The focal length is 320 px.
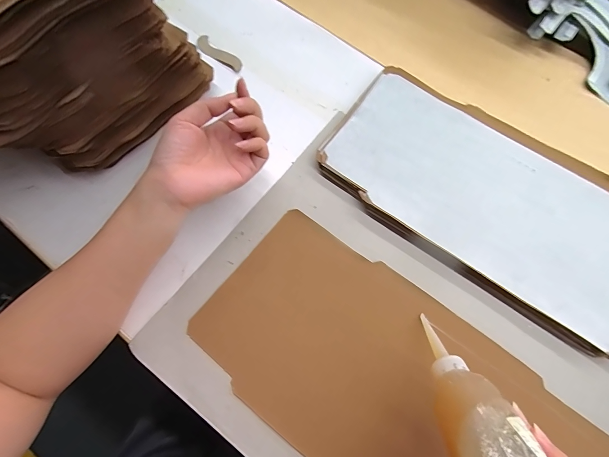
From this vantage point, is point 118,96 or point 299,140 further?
point 299,140

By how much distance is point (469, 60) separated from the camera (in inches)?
17.56

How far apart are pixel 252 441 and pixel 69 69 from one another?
36.2cm

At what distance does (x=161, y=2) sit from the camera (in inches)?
18.35

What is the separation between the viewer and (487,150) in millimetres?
389

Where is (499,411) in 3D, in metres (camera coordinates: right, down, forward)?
(0.137, 0.129, 0.225)

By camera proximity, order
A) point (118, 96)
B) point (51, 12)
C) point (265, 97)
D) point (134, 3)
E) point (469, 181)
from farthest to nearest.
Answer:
point (265, 97) > point (469, 181) > point (118, 96) > point (134, 3) > point (51, 12)

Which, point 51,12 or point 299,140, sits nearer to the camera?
point 51,12

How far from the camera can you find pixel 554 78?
437mm

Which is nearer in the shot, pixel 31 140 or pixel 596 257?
pixel 31 140

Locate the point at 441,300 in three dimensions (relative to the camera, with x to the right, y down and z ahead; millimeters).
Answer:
(142, 75, 332)

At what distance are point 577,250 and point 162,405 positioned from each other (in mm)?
556

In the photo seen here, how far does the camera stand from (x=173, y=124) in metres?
0.284

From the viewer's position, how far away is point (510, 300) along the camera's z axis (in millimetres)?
341

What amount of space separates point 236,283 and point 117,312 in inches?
4.41

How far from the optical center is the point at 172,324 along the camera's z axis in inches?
12.58

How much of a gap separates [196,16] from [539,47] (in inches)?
19.28

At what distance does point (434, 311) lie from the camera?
1.090 feet

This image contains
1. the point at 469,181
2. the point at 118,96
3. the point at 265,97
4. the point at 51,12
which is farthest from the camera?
the point at 265,97

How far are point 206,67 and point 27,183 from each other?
0.789 ft

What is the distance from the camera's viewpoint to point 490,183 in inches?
14.75

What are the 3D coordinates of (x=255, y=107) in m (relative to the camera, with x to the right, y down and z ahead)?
(-0.049, -0.121, 0.319)

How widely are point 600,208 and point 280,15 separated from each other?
479 millimetres
